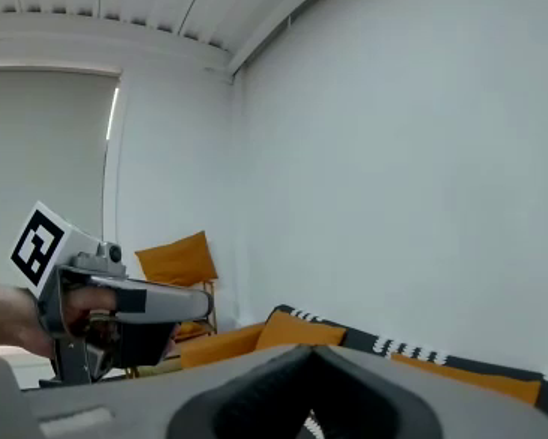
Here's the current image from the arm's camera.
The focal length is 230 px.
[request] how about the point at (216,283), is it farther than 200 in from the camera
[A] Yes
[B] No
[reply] [B] No
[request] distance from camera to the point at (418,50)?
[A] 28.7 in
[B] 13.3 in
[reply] [A] 28.7 in
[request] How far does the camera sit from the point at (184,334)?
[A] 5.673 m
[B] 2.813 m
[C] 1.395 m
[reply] [C] 1.395 m
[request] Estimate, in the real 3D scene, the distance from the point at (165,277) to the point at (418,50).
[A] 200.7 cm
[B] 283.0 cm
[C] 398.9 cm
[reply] [A] 200.7 cm
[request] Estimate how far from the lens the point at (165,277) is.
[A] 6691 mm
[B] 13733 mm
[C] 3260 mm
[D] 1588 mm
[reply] [D] 1588 mm
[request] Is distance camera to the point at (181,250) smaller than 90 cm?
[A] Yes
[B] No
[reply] [B] No
